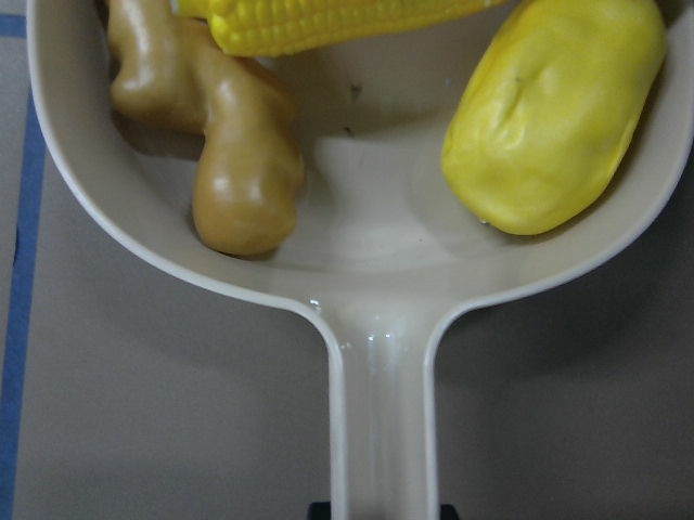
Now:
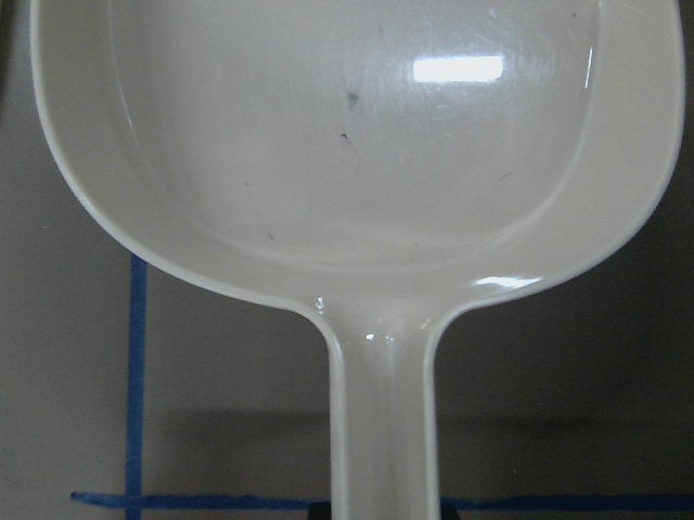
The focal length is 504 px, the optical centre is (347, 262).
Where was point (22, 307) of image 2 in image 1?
out of view
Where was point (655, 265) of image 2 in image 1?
out of view
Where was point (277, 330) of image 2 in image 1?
out of view
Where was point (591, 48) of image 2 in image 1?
out of view
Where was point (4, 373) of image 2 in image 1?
out of view
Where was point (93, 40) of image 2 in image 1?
out of view
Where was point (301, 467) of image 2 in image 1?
out of view
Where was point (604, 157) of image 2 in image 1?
out of view
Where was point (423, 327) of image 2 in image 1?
moved
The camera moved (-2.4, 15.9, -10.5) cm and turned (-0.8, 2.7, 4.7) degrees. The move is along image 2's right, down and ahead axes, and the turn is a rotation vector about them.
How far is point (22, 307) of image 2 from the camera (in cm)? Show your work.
Same point in image 1: out of view, so can't triangulate
Estimated depth ≈ 31.4 cm
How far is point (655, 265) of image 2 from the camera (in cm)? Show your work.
Same point in image 1: out of view, so can't triangulate
Estimated depth ≈ 32.4 cm
